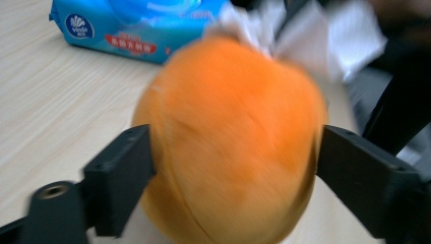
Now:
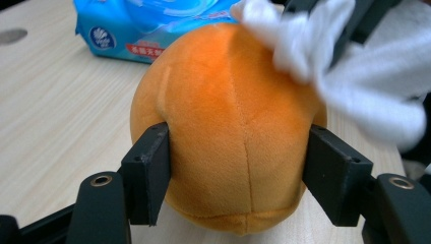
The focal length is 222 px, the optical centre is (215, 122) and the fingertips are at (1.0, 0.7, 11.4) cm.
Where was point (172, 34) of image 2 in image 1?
[154, 29]
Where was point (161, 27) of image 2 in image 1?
[143, 22]
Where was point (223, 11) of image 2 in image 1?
[206, 14]
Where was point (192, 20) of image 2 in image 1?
[176, 19]
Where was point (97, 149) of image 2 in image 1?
[68, 139]
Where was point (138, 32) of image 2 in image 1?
[120, 23]
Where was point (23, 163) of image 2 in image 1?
out of view
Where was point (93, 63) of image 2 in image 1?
[66, 52]
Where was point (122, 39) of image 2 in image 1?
[101, 29]
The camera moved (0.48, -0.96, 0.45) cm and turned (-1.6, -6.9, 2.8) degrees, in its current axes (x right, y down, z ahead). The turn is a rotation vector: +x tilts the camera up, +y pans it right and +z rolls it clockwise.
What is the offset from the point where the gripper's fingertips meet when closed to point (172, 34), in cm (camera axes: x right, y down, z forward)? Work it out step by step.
Same point in image 1: (154, 29)
Lens distortion: small
With the camera's turn undone = (154, 29) rotated by (1.6, 6.9, -2.8) degrees = (177, 27)
Disparity in y = 27 − 34 = -7 px, too small to triangulate
Depth ≈ 23.5 cm
Right of the camera = (x − centre x) × depth ÷ focal length = (172 − 215) × 23.5 ÷ 222 = -4.6 cm
Down from the camera = (y − centre y) × depth ÷ focal length = (34 − 122) × 23.5 ÷ 222 = -9.3 cm
Offset = (right, down, depth) − fingertips = (-4.6, -9.3, 23.5) − (1.0, 0.7, 11.4) = (-5.6, -10.0, 12.1) cm
Would the fingertips close on that exact spot? no
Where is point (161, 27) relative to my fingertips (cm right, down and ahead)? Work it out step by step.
Same point in image 1: (143, 22)
Lens distortion: small
With the camera's turn undone = (143, 22) rotated by (1.6, 6.9, -2.8) degrees = (166, 21)
Disparity in y = 21 − 27 = -6 px, too small to triangulate
Depth ≈ 23.5 cm
Right of the camera = (x − centre x) × depth ÷ focal length = (161 − 215) × 23.5 ÷ 222 = -5.7 cm
Down from the camera = (y − centre y) × depth ÷ focal length = (27 − 122) × 23.5 ÷ 222 = -10.1 cm
Offset = (right, down, depth) − fingertips = (-5.7, -10.1, 23.5) − (1.0, 0.7, 11.4) = (-6.7, -10.8, 12.1) cm
Would the fingertips close on that exact spot? no
